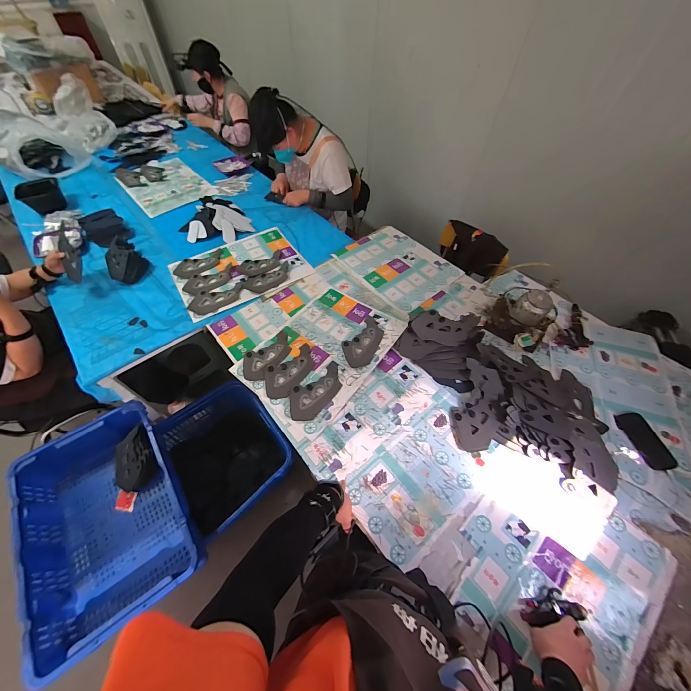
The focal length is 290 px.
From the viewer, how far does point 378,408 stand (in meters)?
0.943

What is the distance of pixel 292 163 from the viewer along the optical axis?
1655mm

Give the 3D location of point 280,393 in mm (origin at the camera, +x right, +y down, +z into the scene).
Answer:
(-215, 159, 963)

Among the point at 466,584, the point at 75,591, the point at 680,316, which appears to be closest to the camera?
the point at 466,584

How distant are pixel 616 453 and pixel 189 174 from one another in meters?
2.525

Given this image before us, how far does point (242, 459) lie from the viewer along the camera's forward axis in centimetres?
146.5

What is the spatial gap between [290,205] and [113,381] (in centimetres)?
124.8

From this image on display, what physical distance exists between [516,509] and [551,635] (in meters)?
0.276

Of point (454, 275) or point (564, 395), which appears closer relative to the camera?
point (564, 395)

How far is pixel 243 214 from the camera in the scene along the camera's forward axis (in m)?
1.555

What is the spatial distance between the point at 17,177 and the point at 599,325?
3.250 m

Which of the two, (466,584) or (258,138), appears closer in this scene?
(466,584)

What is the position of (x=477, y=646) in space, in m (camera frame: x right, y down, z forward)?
(0.296, 0.672, 0.649)

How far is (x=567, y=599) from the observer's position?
2.321 feet

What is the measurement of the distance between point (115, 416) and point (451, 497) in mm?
1260

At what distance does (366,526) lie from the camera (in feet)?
2.487

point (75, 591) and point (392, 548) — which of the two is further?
point (75, 591)

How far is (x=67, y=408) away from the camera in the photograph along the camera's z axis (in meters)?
1.226

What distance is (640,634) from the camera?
68.4cm

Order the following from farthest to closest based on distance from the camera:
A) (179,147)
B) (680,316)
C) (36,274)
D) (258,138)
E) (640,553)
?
(179,147) → (680,316) → (258,138) → (36,274) → (640,553)

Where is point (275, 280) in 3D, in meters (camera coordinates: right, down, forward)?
(-0.307, -0.283, 1.267)

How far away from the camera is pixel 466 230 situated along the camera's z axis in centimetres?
166.3

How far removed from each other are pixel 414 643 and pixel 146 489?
117.0cm
